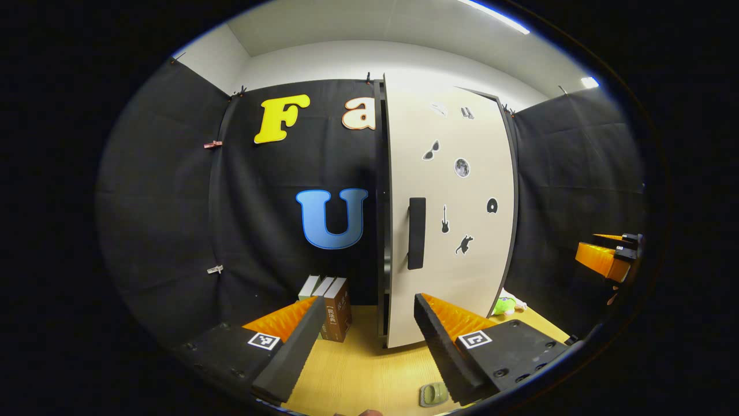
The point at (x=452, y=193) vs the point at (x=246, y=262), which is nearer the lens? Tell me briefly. The point at (x=452, y=193).
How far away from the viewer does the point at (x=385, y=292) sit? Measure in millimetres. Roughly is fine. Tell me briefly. It's about 444 millimetres away.
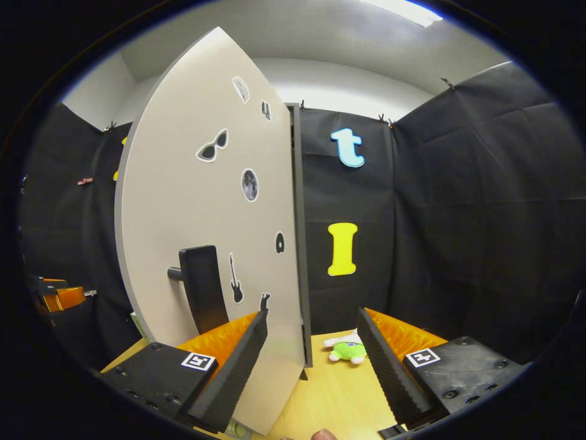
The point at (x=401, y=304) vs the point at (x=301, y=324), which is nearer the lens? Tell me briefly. The point at (x=301, y=324).
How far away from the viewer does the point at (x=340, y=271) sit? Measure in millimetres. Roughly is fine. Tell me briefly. It's about 1038 millimetres away.
